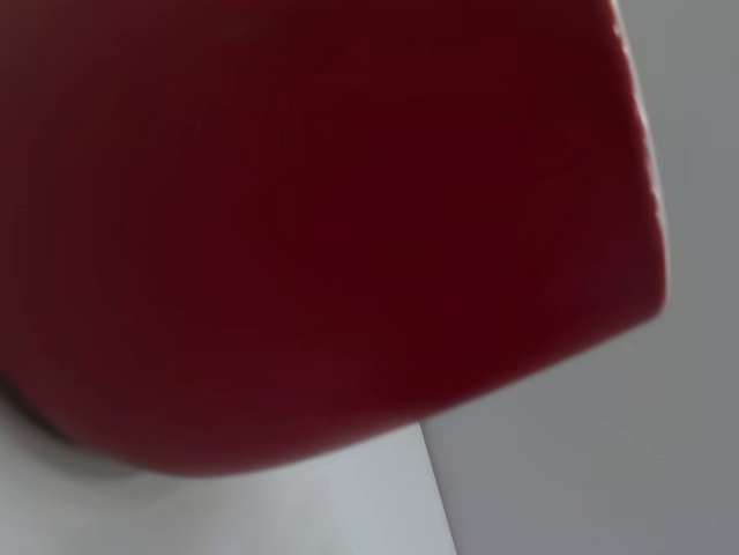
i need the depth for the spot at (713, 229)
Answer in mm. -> 377
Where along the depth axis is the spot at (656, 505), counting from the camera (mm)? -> 426
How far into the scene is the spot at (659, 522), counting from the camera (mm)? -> 426
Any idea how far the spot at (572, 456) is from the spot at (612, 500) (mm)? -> 35
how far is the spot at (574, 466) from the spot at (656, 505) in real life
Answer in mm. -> 51
